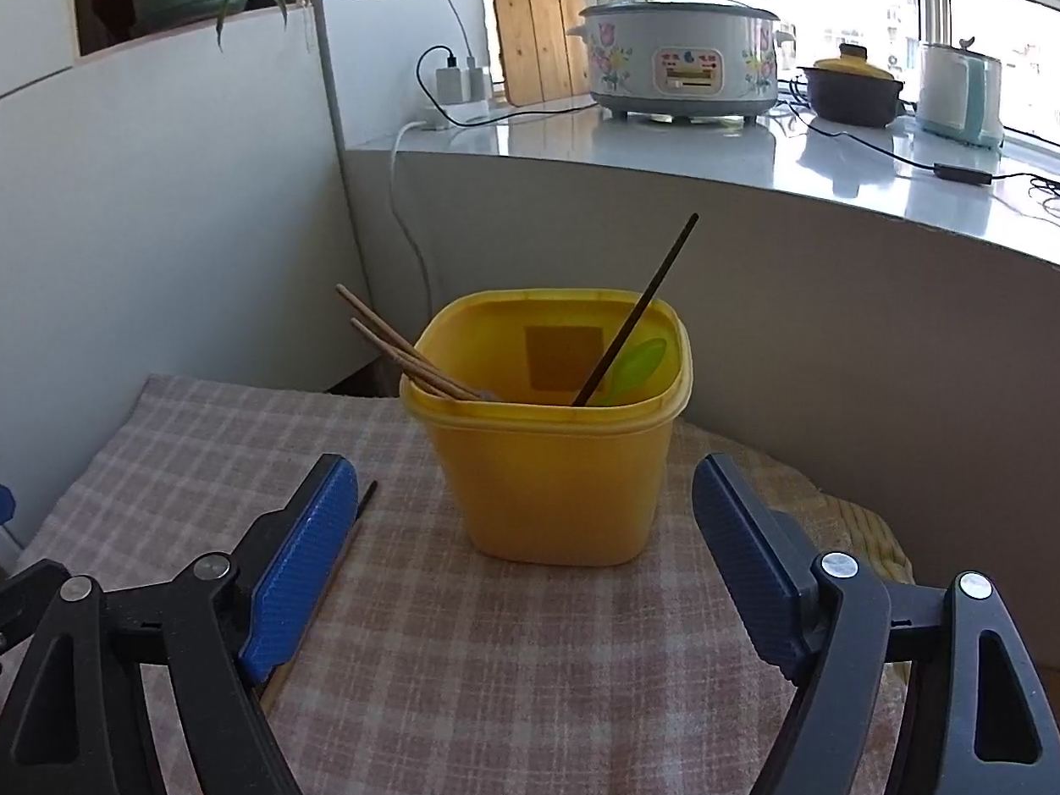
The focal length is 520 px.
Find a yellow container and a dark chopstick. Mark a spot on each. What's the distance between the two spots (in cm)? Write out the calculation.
Yellow container: at (551, 482), depth ≈ 24.4 cm
Dark chopstick: at (631, 321), depth ≈ 29.1 cm
Difference in the image plane ≈ 9.1 cm
Depth difference = 29.1 - 24.4 = 4.7 cm
Straight-line distance = √(difference in the image plane² + depth difference²) = √(9.1² + 4.7²) = 10.2 cm
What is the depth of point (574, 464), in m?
0.23
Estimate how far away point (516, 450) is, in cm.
23.5
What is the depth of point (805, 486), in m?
0.32
